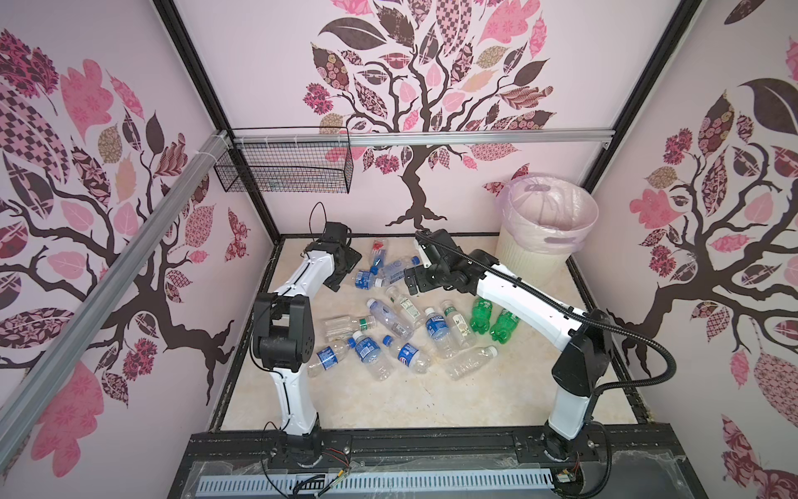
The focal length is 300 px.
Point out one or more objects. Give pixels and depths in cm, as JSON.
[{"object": "square clear bottle green ring", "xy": [339, 327], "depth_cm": 95.3}, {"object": "clear empty bottle white cap", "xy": [456, 367], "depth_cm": 88.1}]
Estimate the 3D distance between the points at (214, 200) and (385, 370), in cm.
66.2
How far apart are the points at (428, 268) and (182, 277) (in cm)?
61.8
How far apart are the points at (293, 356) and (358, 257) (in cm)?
43.7
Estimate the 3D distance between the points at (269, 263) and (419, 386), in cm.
76.6
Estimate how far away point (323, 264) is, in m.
0.658
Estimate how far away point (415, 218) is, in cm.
123.0
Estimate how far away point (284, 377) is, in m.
0.561
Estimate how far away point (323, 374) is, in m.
0.863
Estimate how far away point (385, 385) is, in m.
0.857
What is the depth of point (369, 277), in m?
1.033
